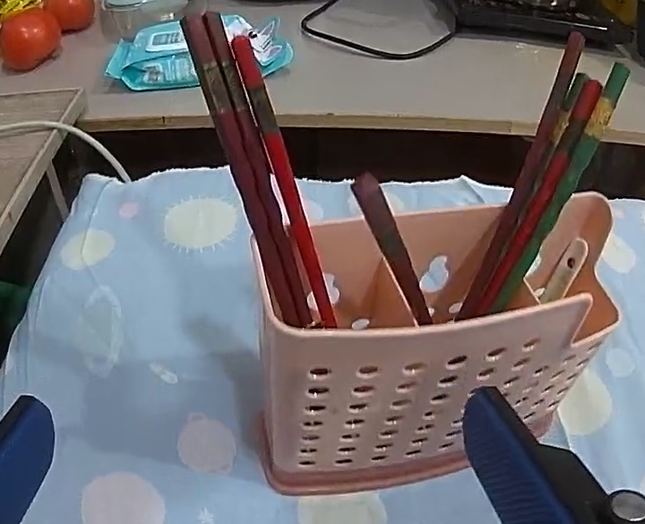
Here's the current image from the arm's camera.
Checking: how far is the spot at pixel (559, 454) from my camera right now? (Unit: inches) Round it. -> About 4 in.
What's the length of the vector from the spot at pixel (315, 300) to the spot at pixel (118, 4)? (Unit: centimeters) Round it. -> About 54 cm.
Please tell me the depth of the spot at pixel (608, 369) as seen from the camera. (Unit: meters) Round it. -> About 0.36 m.
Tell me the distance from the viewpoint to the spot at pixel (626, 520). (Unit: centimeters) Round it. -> About 7 cm.
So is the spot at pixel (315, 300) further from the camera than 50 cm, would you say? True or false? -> False.
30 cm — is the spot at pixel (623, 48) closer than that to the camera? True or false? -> False.
